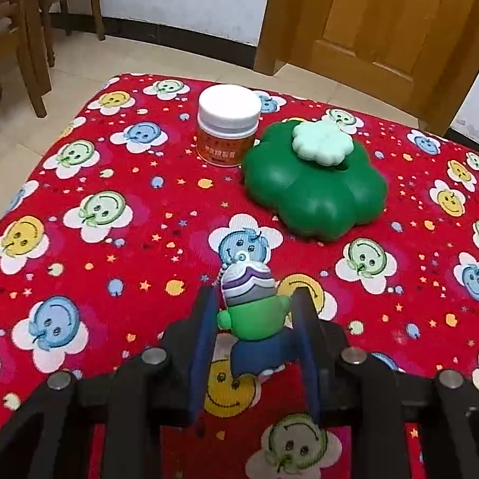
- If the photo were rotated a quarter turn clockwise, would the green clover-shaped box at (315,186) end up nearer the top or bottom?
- bottom
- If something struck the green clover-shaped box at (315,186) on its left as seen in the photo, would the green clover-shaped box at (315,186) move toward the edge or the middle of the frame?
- the edge
